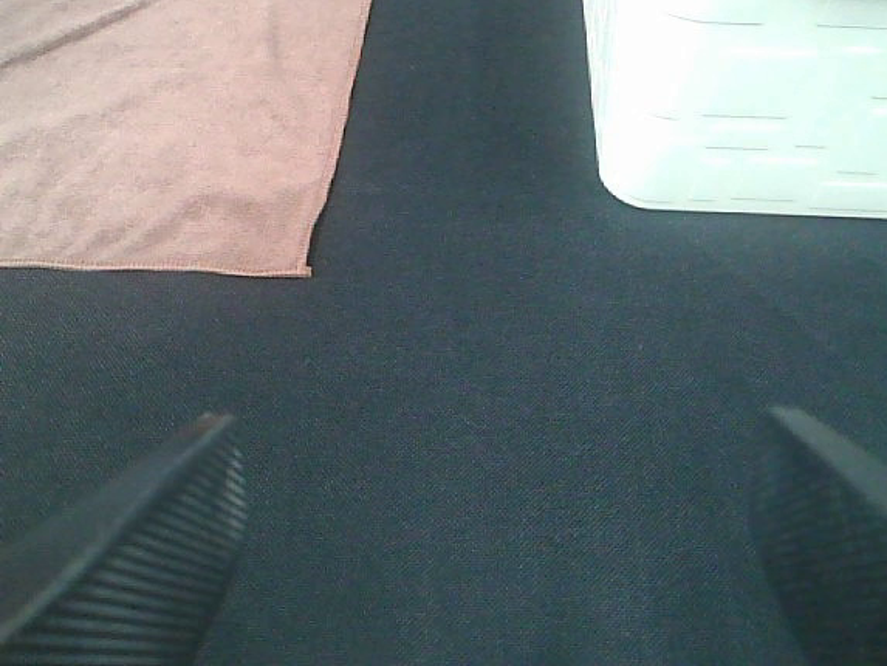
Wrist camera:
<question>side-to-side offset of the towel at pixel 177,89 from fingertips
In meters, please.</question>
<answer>Centering the tool tip on the towel at pixel 177,89 calls for a sideways translation of 0.193 meters to the left.</answer>
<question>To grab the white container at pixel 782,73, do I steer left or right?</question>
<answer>The white container at pixel 782,73 lies to the gripper's right.</answer>
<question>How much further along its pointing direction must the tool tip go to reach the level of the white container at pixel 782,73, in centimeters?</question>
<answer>In the gripper's forward direction, the gap from the tips to the white container at pixel 782,73 measures 25.3 centimeters.</answer>
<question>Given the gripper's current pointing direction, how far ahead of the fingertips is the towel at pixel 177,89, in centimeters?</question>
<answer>Measured along the approach axis, the fingertips are short of the towel at pixel 177,89 by 40.4 centimeters.</answer>
